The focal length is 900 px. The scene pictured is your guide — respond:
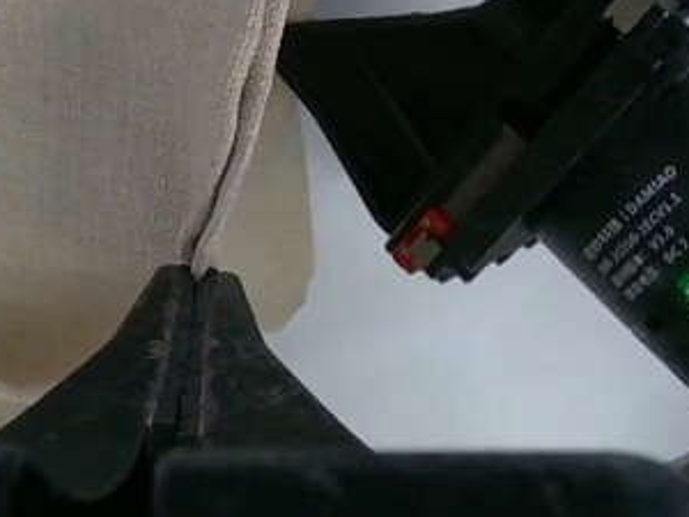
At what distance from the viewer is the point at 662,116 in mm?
209

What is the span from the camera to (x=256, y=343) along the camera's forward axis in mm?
108

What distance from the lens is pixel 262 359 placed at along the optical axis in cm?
10.2

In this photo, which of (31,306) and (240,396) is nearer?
(240,396)

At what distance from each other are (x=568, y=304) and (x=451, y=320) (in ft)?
0.243

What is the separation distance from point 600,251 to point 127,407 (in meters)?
0.154

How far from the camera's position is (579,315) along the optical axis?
0.455m

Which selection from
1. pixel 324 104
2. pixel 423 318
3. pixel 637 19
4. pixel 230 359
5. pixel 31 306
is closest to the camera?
pixel 230 359

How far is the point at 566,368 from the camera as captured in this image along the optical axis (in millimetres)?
469

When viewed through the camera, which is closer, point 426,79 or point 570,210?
point 570,210

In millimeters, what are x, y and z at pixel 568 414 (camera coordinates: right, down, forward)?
(114, 80, 490)

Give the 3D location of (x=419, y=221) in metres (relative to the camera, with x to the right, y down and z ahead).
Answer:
(0.018, -0.010, 0.233)

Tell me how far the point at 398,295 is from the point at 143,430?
296mm

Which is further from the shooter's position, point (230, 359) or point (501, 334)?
point (501, 334)

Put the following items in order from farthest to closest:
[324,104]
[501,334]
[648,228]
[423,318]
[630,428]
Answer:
[630,428]
[501,334]
[423,318]
[324,104]
[648,228]

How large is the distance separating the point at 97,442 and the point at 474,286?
1.083 ft

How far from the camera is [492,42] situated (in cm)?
22.4

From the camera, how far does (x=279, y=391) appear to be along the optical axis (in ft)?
0.305

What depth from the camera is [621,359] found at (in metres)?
0.494

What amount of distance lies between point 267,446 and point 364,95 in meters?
0.185

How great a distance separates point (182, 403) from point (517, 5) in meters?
0.158

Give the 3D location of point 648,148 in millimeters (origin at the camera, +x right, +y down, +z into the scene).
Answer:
(67, -25, 209)

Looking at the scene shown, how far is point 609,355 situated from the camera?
48.6cm
